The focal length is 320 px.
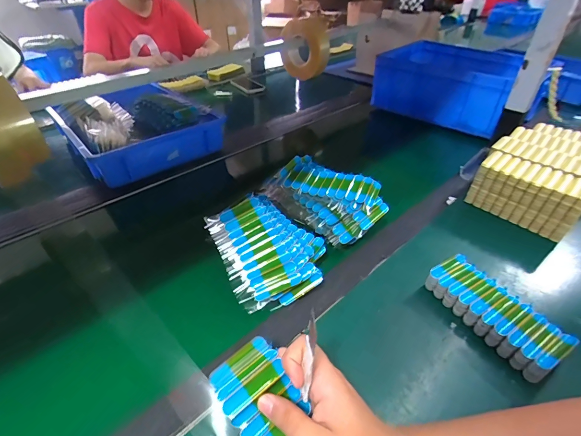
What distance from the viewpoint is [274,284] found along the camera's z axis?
1.309 feet

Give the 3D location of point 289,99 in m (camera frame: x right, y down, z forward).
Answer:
(-0.005, -0.514, 1.374)

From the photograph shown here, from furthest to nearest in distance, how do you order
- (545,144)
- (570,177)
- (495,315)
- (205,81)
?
(205,81) > (545,144) > (570,177) > (495,315)

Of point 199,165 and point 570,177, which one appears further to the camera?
point 199,165

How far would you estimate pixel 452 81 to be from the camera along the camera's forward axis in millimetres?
810

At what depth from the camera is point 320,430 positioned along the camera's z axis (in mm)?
247

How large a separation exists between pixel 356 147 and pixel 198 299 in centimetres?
86.6

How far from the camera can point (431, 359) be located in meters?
0.366

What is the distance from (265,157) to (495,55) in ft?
3.025

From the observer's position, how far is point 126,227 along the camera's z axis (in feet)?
2.491

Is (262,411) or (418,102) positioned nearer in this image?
(262,411)

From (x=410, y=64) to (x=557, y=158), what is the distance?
0.457 metres

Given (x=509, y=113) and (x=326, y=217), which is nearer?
(x=326, y=217)

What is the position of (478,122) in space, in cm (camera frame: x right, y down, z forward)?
(53.9, -27.5, 91.3)

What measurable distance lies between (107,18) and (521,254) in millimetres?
1616

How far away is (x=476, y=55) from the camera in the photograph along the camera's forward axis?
1039mm

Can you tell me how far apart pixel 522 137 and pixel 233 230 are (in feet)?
1.945

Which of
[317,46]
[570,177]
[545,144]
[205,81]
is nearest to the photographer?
[570,177]

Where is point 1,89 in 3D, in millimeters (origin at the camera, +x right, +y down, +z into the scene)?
(-408, -181, 448)

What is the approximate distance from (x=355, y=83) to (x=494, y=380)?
117.2 centimetres

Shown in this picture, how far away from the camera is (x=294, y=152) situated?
46.54 inches

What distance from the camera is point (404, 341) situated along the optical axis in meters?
0.386

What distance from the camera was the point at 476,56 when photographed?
3.413ft
